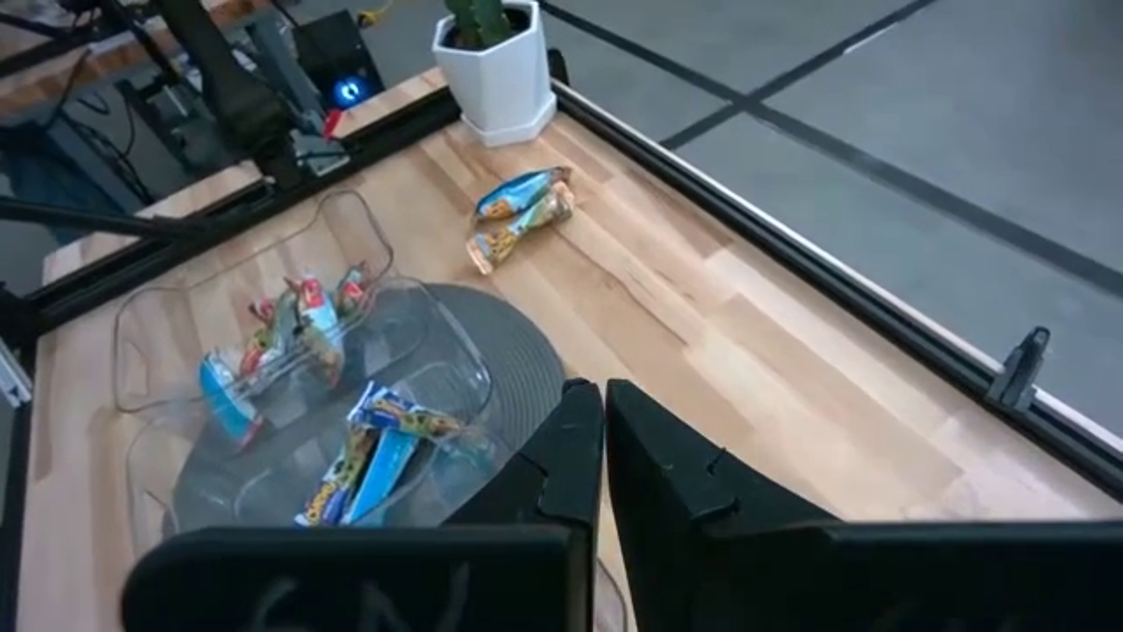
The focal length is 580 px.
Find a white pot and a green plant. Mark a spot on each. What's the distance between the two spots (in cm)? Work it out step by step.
White pot: pixel (497, 78), depth ≈ 68.7 cm
Green plant: pixel (481, 25), depth ≈ 67.0 cm
Gap across the image ≈ 5.8 cm
Depth gap = 68.7 − 67.0 = 1.7 cm
Distance = √(gap across the image² + depth gap²) = √(5.8² + 1.7²) = 6.0 cm
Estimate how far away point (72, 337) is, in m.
0.691
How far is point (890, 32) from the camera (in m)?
2.265
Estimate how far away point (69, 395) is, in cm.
62.7
